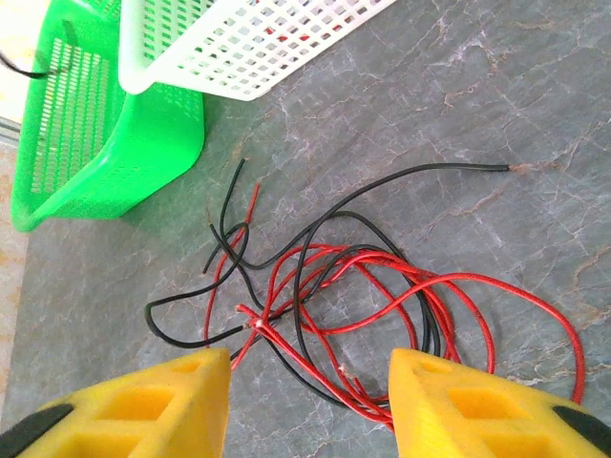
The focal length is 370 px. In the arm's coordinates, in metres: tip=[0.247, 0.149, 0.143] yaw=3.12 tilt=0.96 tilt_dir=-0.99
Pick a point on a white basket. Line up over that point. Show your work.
White basket: pixel (230, 48)
Going straight down, the gripper lands at: (472, 350)
Offset right in the image ≈ -0.110 m
Offset up in the image ≈ 0.195 m
Image right, in the arm's axes = (cos(yaw), sin(yaw)) = (cos(3.12), sin(3.12)) = (-1.000, 0.022)
Image up, in the arm's axes = (-sin(yaw), cos(yaw)) = (-0.022, -1.000)
Move = offset right × image right + offset up × image up = -0.110 × (-1.000, 0.022) + 0.195 × (-0.022, -1.000) = (0.106, -0.197) m
Goal = tip + move = (0.247, 0.149) + (0.106, -0.197) = (0.353, -0.048) m
Length of the move = √(0.106² + (-0.197)²) = 0.224 m
Lined up to begin with (within 0.02 m)? 0.224 ≥ 0.02, so no
